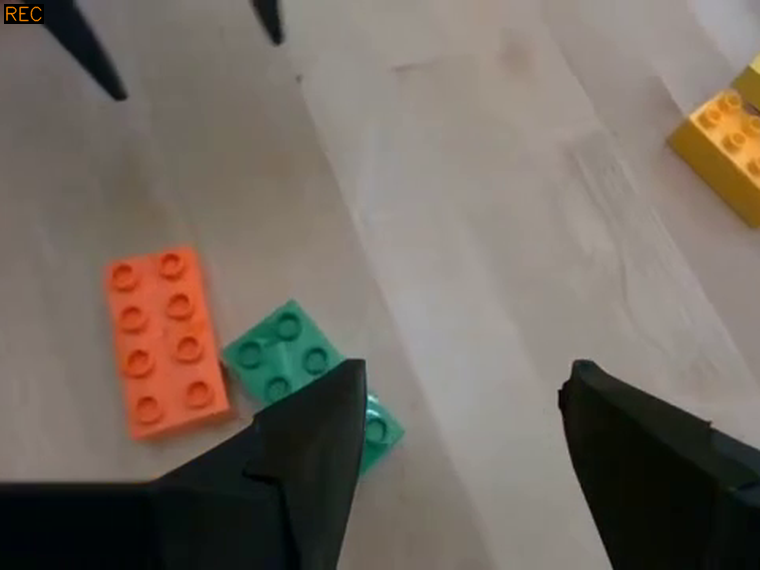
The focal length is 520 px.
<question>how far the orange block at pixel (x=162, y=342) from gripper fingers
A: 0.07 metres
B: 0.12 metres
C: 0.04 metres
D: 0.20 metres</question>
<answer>B</answer>
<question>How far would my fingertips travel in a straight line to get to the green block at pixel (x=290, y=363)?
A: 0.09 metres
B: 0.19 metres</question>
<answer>A</answer>
